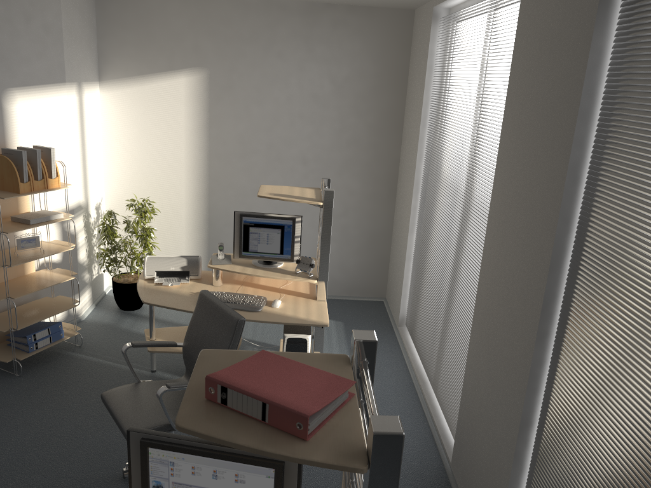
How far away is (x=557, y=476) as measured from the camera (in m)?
2.31

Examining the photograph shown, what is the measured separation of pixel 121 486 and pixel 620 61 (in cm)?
326

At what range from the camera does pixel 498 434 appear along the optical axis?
278 centimetres

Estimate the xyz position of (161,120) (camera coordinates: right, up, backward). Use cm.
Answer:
(-162, 122, -558)

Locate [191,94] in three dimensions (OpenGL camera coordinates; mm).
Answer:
(-1309, 1465, -5516)

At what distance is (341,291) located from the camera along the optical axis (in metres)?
6.18

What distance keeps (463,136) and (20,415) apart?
356cm

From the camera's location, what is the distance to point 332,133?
18.7 feet

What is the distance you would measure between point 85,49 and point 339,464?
4.91 meters

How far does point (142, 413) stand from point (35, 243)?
2.05 meters

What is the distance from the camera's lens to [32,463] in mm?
3368

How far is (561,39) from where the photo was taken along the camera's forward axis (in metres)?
2.32

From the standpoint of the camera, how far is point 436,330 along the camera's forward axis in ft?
14.1

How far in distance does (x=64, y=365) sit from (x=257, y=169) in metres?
2.55

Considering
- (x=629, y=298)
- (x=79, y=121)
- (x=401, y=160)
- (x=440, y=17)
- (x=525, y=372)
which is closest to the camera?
(x=629, y=298)

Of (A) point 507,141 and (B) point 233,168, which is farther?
(B) point 233,168

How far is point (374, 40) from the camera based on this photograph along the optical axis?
5.45 m

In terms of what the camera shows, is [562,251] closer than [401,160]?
Yes

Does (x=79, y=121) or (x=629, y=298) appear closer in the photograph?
(x=629, y=298)

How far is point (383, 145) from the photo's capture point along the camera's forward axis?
574 centimetres

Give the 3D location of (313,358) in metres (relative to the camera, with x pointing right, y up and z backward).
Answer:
(-0.04, -0.36, -1.78)

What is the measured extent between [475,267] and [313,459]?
2372mm

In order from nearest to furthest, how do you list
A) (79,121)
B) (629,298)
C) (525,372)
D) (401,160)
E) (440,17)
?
(629,298) → (525,372) → (440,17) → (79,121) → (401,160)
